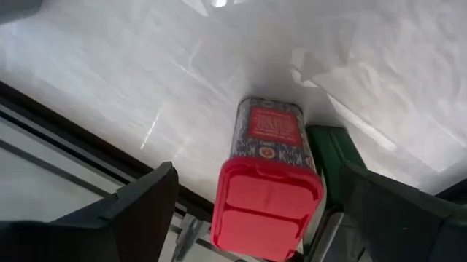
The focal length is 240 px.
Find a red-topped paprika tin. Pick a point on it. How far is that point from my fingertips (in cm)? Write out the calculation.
Where the fingertips would meet: at (257, 174), depth ≈ 11.0 cm
Red-topped paprika tin: at (270, 186), depth ≈ 10.3 cm
Ahead = object depth − fingertip depth = 10.3 − 11.0 = -0.7 cm
Right of the fingertips ≈ 0.5 cm
Down from the fingertips ≈ 0.4 cm
Straight-line distance = √(ahead² + right² + down²) = √((-0.7)² + 0.5² + 0.4²) = 0.9 cm
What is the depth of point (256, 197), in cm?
10.7
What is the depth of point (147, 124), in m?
0.196
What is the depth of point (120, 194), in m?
0.072
